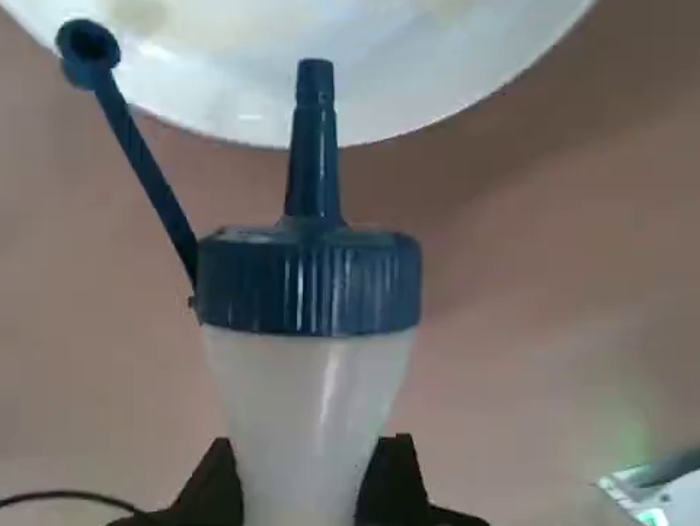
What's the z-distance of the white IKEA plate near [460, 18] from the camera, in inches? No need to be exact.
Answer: 7 in
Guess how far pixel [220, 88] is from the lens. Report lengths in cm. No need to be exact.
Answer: 18 cm
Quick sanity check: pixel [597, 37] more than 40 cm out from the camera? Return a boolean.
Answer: False
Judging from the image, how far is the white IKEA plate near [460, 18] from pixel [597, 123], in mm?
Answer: 76 mm
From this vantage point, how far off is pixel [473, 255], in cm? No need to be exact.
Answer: 27 cm
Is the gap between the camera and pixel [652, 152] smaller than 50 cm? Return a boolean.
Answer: True
